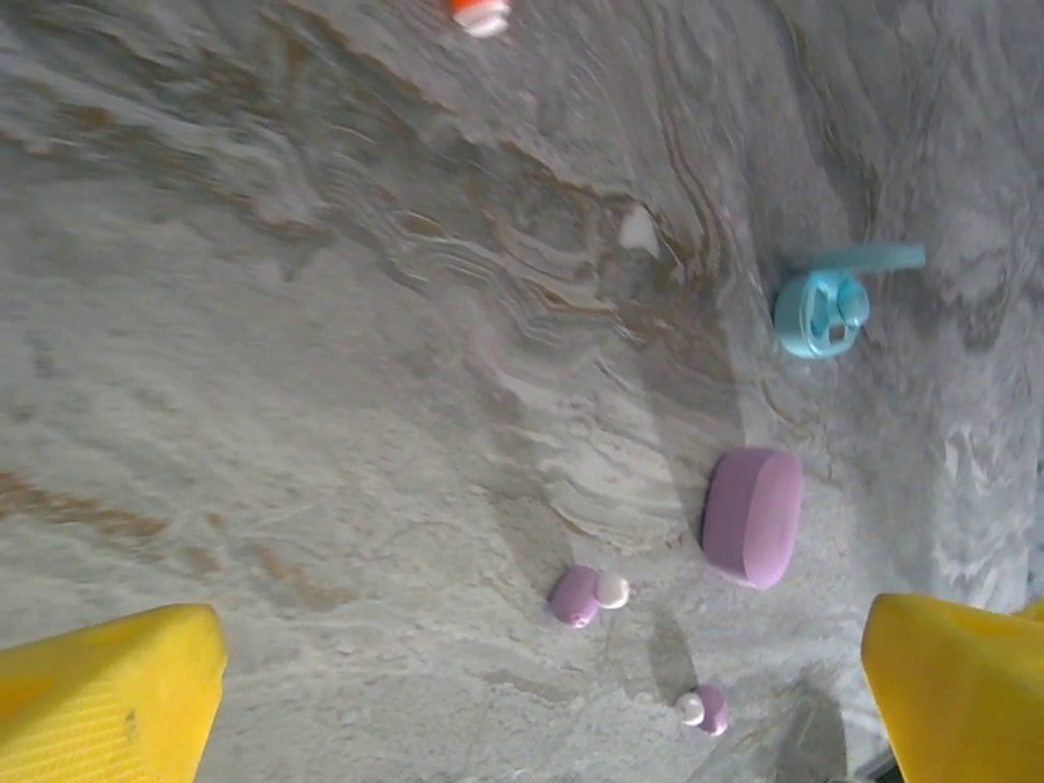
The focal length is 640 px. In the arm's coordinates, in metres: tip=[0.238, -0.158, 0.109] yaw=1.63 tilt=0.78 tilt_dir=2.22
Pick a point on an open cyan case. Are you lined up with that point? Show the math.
Open cyan case: pixel (819, 310)
Going straight down, the gripper lands at: (303, 513)
Offset right in the picture ≈ 0.239 m
Offset up in the picture ≈ 0.063 m
Picture right, in the arm's axes = (cos(yaw), sin(yaw)) = (cos(1.63), sin(1.63)) = (-0.059, 0.998)
Picture up, in the arm's axes = (-sin(yaw), cos(yaw)) = (-0.998, -0.059)
Move = offset right * picture right + offset up * picture up = 0.239 * (-0.059, 0.998) + 0.063 * (-0.998, -0.059) = (-0.077, 0.235) m
Target = tip + move = (0.238, -0.158) + (-0.077, 0.235) = (0.161, 0.077) m
Length of the move = sqrt((-0.077)^2 + 0.235^2) = 0.247 m
Lined up (within 0.02 m)? 0.247 >= 0.02, so no
